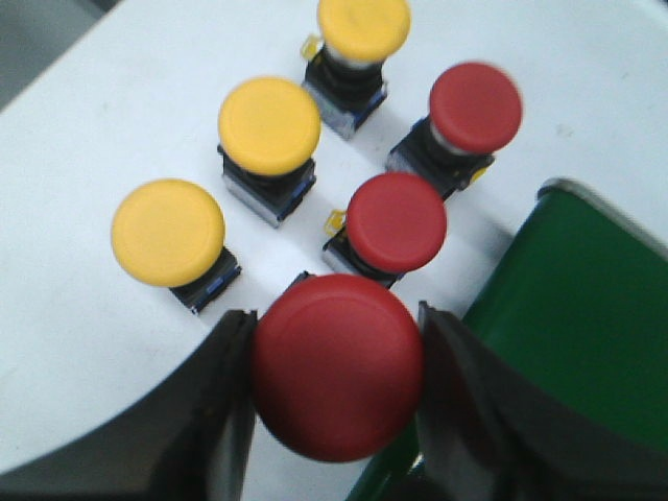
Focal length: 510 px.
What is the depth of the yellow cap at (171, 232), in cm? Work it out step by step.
Physical size ~ 3.8 cm
Edges: (112, 226), (224, 239)
Size in the image = sqrt((224 - 112)**2 + (239 - 226)**2) = 113 px
Depth = focal length * physical size / size in the image = 510 * 3.8 / 113 = 17.2 cm
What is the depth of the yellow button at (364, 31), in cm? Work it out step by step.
Physical size ~ 3.6 cm
Edges: (321, 31), (408, 31)
Size in the image = 408 - 321 = 87 px
Depth = focal length * physical size / size in the image = 510 * 3.6 / 87 = 21.1 cm
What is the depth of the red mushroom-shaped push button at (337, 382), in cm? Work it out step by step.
Physical size ~ 3.9 cm
Edges: (337, 275), (337, 460)
Size in the image = 460 - 275 = 185 px
Depth = focal length * physical size / size in the image = 510 * 3.9 / 185 = 10.8 cm
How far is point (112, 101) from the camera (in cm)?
26.8
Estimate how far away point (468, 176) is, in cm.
23.8
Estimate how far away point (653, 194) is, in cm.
29.3
